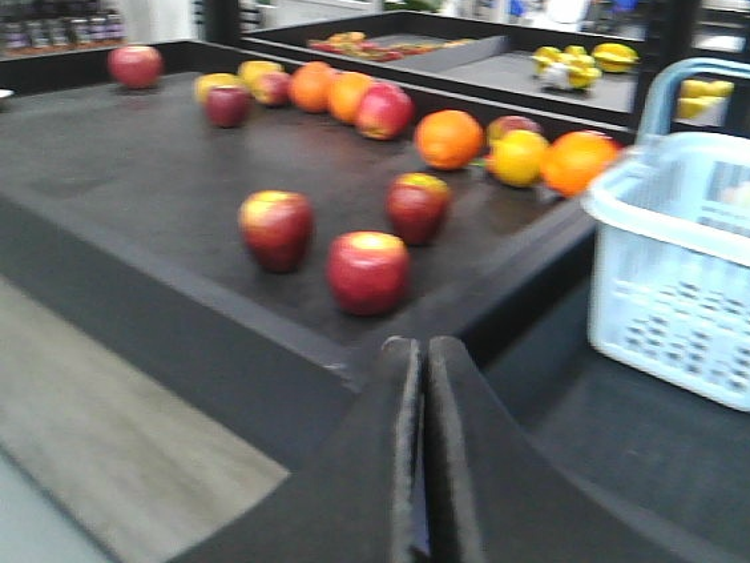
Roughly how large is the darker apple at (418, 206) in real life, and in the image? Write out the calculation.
Physical size ≈ 8.1 cm
Edge pixels: (418, 173), (418, 244)
Apparent size = 244 - 173 = 71 px
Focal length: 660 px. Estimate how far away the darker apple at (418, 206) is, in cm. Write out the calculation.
Distance = focal length × physical size / apparent size = 660 × 8.1 / 71 = 75.3 cm
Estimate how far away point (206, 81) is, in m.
1.226
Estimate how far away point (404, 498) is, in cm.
7.1
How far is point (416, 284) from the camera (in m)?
0.691
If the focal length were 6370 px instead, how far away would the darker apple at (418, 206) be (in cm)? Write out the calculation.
Distance = focal length × physical size / apparent size = 6370 × 8.1 / 71 = 726.7 cm
